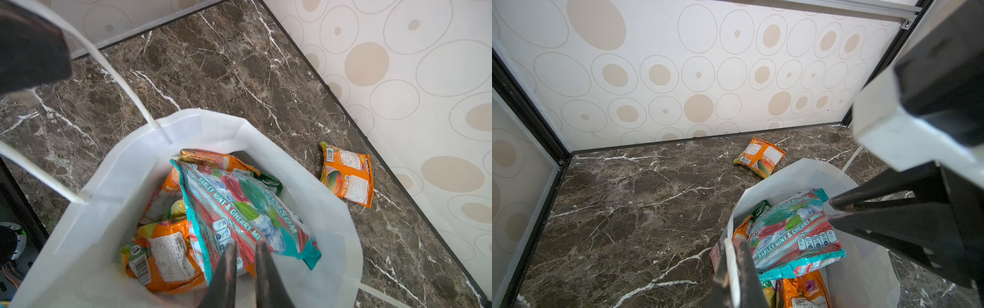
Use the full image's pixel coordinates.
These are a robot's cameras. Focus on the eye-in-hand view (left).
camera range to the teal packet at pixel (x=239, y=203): 16.0 centimetres.
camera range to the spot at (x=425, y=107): 40.2 centimetres.
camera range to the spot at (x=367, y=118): 52.2 centimetres.
